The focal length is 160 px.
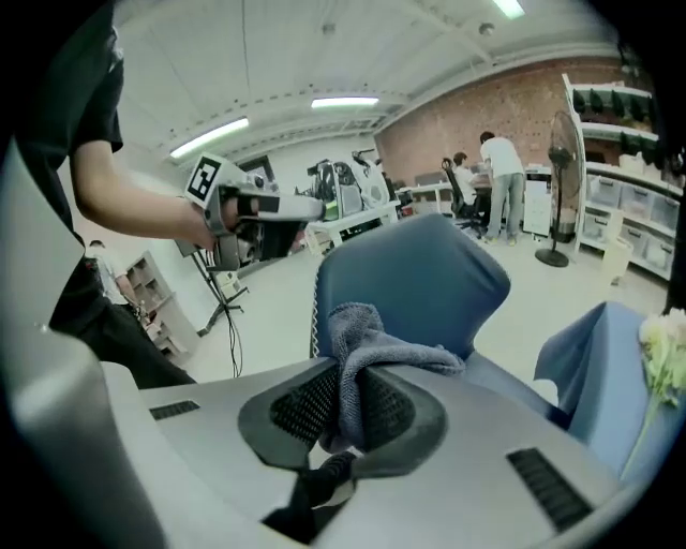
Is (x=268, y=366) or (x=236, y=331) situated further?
(x=236, y=331)

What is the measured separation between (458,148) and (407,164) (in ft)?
4.862

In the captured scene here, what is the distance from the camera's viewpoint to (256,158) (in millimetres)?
3361

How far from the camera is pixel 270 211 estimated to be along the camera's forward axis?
169 millimetres

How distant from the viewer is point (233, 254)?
0.186 meters

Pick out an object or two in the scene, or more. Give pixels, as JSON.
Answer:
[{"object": "cloth", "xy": [375, 344]}, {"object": "backrest", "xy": [413, 284]}]

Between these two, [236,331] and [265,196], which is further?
[236,331]

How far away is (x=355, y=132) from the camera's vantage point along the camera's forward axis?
361.6cm

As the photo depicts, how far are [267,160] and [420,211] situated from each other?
4261 millimetres

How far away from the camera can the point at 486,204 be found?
5.920 feet

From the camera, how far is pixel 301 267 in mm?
3056

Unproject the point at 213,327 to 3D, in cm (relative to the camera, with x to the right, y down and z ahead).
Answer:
(-193.8, 73.4, 192.5)

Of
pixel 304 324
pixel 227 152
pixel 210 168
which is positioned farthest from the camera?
pixel 227 152

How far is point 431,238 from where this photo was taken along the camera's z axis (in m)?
0.278

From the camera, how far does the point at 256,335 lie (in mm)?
1571

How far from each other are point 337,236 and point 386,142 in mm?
4607

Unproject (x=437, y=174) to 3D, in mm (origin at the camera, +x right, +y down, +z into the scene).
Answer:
(2017, -2294, 3003)

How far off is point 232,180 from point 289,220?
0.321 feet
